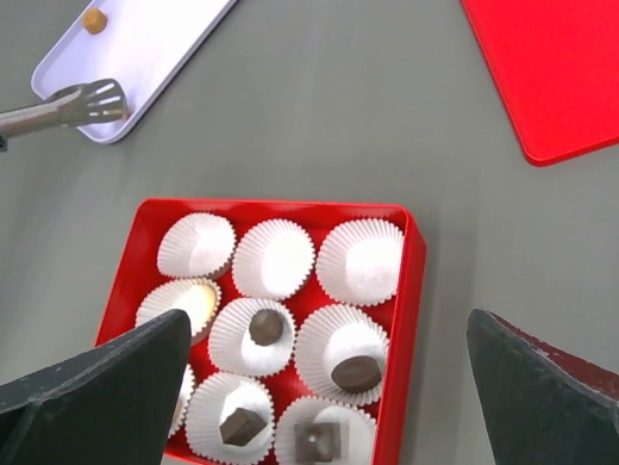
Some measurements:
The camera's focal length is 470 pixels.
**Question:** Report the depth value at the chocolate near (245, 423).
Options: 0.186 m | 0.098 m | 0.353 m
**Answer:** 0.353 m

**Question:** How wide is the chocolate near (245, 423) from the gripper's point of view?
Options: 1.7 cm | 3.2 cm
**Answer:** 3.2 cm

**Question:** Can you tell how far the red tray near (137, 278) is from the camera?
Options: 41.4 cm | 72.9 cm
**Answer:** 41.4 cm

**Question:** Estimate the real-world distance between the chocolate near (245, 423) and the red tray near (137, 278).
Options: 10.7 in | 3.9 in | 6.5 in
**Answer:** 6.5 in

